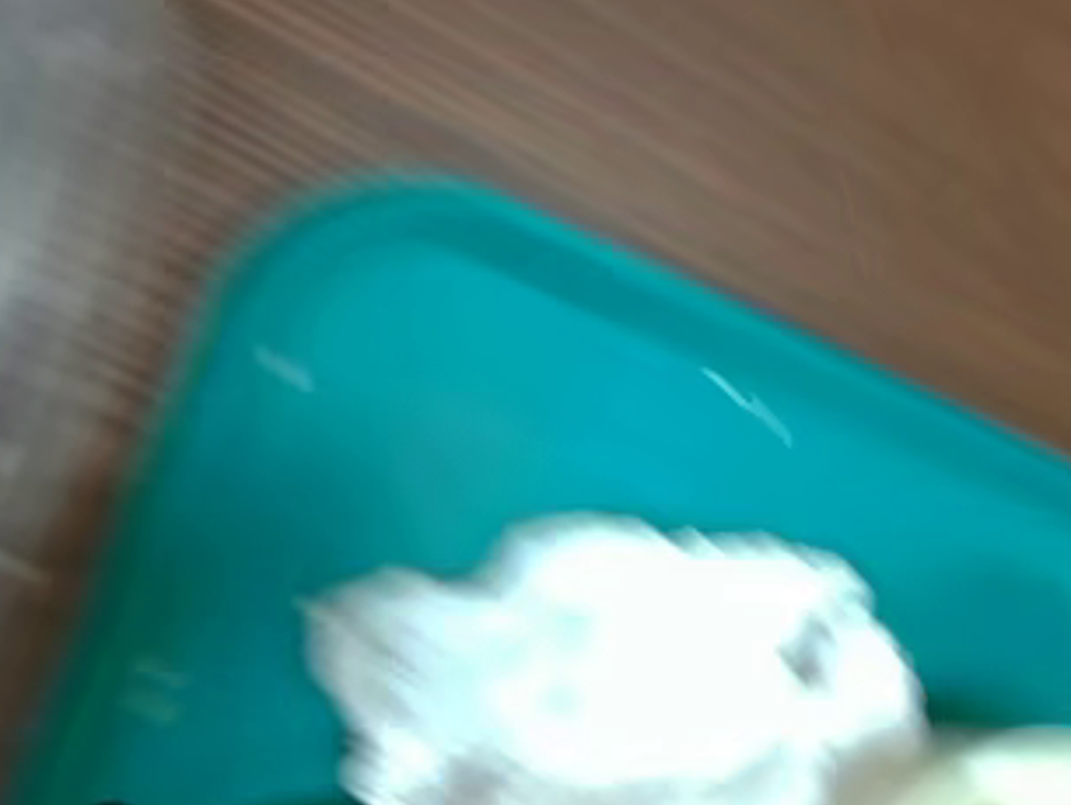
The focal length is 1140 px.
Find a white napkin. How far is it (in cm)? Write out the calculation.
Position in the image: (607, 701)
Edge pixels: (366, 800), (882, 632)
Span in the image = √((882 − 366)² + (800 − 632)²) = 543 px
Real span ≈ 12.9 cm
Distance from the camera = focal length × real span / span in the image = 1140 × 12.9 / 543 = 27.1 cm
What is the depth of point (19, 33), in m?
0.23
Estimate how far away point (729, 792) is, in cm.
26.8
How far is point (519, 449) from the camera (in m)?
0.27
